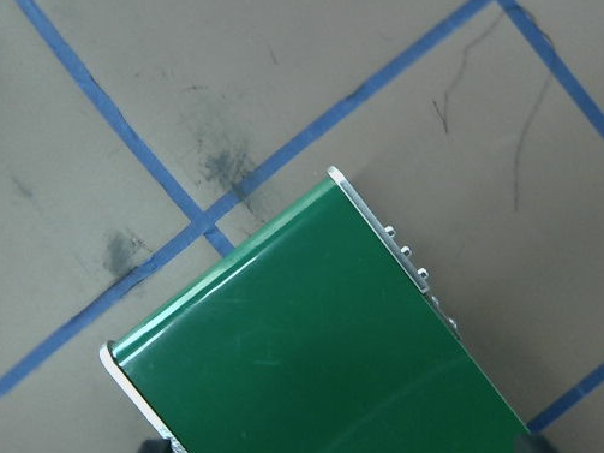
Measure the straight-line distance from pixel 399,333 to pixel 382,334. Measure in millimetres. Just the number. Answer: 9
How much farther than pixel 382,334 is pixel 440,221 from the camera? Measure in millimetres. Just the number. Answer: 71
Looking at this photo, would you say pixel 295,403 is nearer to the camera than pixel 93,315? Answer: yes
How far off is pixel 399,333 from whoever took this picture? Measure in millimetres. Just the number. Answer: 291
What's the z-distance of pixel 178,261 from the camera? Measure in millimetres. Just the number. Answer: 362
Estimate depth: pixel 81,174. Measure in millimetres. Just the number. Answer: 361
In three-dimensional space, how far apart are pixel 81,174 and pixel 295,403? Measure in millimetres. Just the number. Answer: 202
